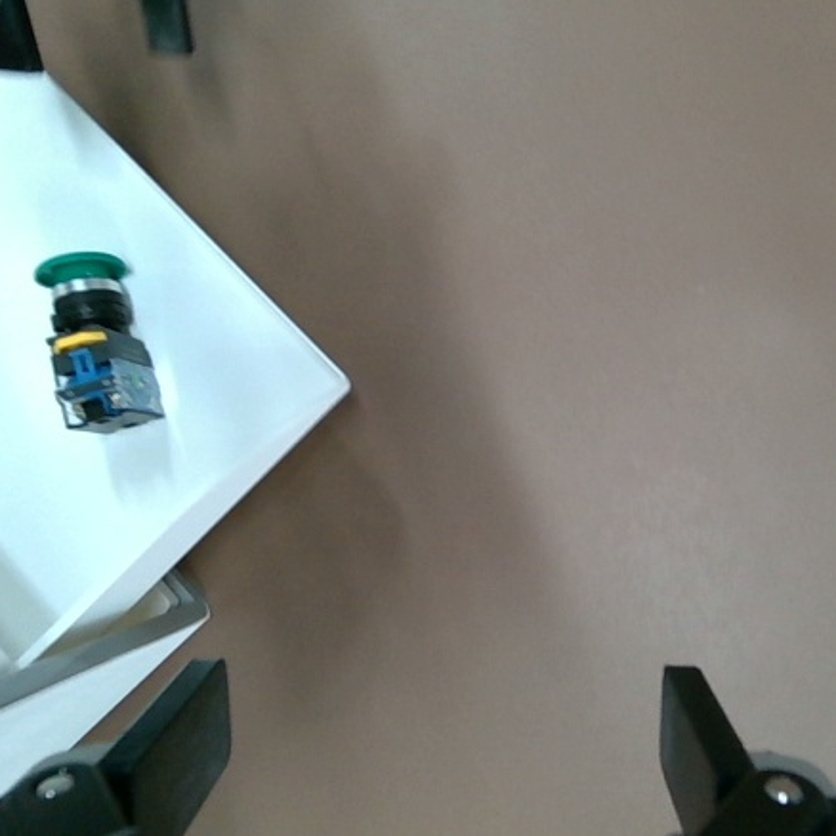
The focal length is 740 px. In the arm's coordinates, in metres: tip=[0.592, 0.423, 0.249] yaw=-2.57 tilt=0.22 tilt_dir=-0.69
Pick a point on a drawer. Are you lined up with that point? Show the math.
Drawer: at (249, 430)
Going straight down, the gripper lands at: (509, 562)
Gap right in the picture ≈ -0.117 m
Gap up in the picture ≈ 0.072 m
Picture right, in the arm's axes = (cos(yaw), sin(yaw)) = (cos(-2.57), sin(-2.57)) = (-0.841, -0.541)
Picture up, in the arm's axes = (-sin(yaw), cos(yaw)) = (0.541, -0.841)
Move = gap right * picture right + gap up * picture up = -0.117 * (-0.841, -0.541) + 0.072 * (0.541, -0.841) = (0.137, 0.003) m
Target = tip + move = (0.592, 0.423) + (0.137, 0.003) = (0.729, 0.426) m
Distance to move = sqrt(0.137^2 + 0.003^2) = 0.137 m
Lined up (within 0.02 m)? 0.137 >= 0.02, so no
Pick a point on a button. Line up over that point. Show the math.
Button: at (94, 340)
Going straight down, the gripper lands at: (509, 562)
Gap right in the picture ≈ -0.173 m
Gap up in the picture ≈ 0.109 m
Picture right, in the arm's axes = (cos(yaw), sin(yaw)) = (cos(-2.57), sin(-2.57)) = (-0.841, -0.541)
Picture up, in the arm's axes = (-sin(yaw), cos(yaw)) = (0.541, -0.841)
Move = gap right * picture right + gap up * picture up = -0.173 * (-0.841, -0.541) + 0.109 * (0.541, -0.841) = (0.204, 0.002) m
Target = tip + move = (0.592, 0.423) + (0.204, 0.002) = (0.796, 0.425) m
Distance to move = sqrt(0.204^2 + 0.002^2) = 0.204 m
Lined up to begin with (within 0.02 m)? 0.204 >= 0.02, so no
